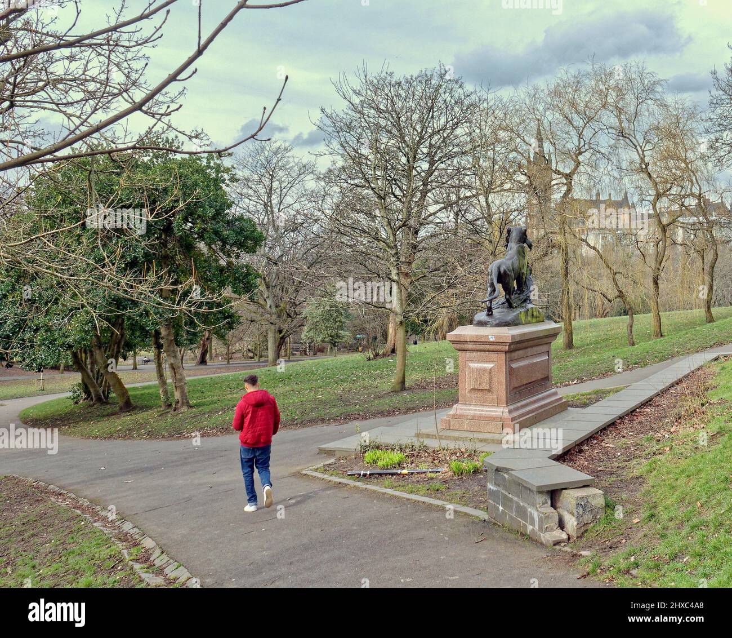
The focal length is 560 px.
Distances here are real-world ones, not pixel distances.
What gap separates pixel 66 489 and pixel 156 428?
23.6 feet

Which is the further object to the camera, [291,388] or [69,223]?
[291,388]

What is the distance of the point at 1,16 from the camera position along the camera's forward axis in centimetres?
411

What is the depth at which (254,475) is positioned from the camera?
930 centimetres

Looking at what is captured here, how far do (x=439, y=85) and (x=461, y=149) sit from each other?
1926 mm

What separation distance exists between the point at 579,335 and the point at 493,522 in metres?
24.1

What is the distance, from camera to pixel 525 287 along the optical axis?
35.1 feet

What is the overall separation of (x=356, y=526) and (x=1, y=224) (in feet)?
20.3

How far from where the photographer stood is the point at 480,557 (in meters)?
5.10

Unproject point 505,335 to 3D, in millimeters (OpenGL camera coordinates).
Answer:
(2278, -270, -9102)

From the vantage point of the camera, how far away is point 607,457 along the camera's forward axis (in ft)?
24.8

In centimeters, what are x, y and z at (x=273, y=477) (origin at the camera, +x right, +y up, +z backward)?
(-148, -252, -892)

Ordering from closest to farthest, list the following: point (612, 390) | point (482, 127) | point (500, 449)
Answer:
point (500, 449) → point (612, 390) → point (482, 127)

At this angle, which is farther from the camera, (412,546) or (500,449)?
(500,449)

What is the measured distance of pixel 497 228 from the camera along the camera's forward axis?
19703 mm

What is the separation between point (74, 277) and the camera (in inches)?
246

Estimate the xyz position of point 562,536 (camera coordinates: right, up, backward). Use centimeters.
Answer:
(184, -204, -524)

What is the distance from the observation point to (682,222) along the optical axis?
22.9 meters

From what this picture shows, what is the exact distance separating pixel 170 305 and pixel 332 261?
11180 mm

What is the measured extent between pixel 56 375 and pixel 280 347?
19453 millimetres

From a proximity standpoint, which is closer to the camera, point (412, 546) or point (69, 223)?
point (412, 546)

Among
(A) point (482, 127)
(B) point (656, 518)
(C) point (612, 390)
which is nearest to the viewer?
(B) point (656, 518)

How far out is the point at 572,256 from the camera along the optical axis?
886 inches
